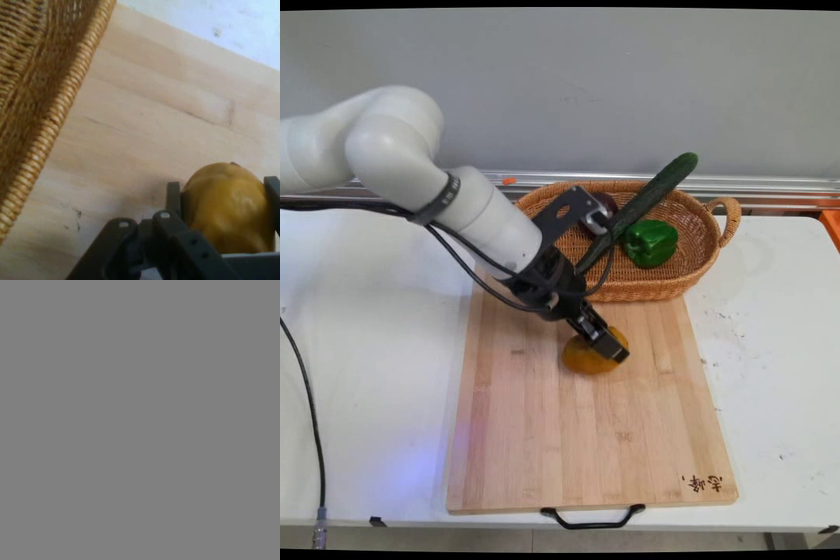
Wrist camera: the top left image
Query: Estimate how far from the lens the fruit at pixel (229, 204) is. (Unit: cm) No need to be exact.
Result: 15 cm.
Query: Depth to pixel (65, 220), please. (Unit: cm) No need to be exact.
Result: 23 cm.
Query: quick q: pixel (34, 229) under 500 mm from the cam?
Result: Yes.
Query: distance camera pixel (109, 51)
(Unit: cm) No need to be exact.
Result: 27 cm.
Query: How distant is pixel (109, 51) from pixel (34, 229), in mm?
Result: 138 mm.
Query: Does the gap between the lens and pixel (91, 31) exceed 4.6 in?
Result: Yes.
